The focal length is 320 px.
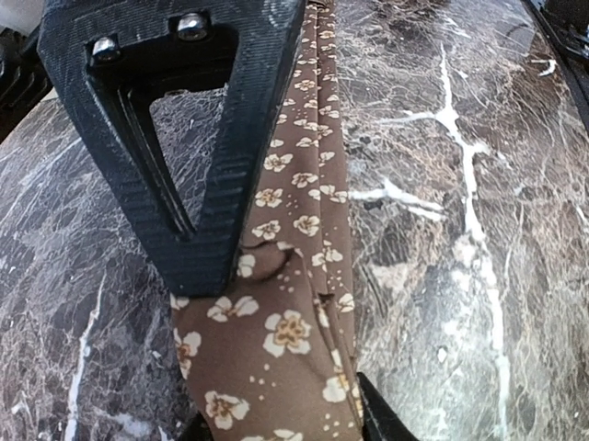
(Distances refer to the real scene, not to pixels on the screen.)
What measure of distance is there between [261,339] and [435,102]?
0.549 ft

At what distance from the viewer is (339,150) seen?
0.146 metres

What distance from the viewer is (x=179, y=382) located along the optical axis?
0.102 meters

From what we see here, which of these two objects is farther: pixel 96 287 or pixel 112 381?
pixel 96 287

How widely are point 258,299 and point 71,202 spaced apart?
0.148m

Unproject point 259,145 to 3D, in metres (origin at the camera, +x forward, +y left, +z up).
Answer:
(0.065, 0.006, 0.016)

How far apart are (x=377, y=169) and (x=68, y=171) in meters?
0.188

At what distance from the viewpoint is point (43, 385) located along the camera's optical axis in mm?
101

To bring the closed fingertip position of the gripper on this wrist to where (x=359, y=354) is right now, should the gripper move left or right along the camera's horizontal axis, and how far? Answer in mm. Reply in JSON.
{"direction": "right", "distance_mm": 23}

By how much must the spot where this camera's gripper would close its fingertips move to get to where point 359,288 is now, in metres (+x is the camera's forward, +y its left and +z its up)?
(0.022, -0.025, 0.029)

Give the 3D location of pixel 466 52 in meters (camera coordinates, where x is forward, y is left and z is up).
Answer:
(0.196, -0.141, 0.133)

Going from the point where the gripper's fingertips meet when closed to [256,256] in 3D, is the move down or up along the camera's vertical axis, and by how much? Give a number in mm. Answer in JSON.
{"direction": "up", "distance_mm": 45}

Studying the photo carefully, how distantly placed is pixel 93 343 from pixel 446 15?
373mm

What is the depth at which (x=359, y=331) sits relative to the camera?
0.348 ft

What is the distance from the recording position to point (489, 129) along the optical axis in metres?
0.151

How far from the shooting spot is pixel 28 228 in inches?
5.92

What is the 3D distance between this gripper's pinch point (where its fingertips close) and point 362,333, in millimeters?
31

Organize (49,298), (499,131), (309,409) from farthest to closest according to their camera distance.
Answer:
1. (499,131)
2. (49,298)
3. (309,409)

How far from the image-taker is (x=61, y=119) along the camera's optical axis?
208mm

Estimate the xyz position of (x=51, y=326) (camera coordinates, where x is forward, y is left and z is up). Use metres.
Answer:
(0.116, 0.113, -0.050)

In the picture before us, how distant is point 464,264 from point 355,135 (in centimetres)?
8.3

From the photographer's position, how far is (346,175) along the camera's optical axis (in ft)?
0.454

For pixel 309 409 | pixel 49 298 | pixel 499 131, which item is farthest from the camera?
pixel 499 131

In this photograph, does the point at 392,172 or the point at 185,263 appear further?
the point at 392,172

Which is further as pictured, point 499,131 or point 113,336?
point 499,131

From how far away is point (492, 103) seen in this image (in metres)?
0.163

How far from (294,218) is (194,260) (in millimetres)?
55
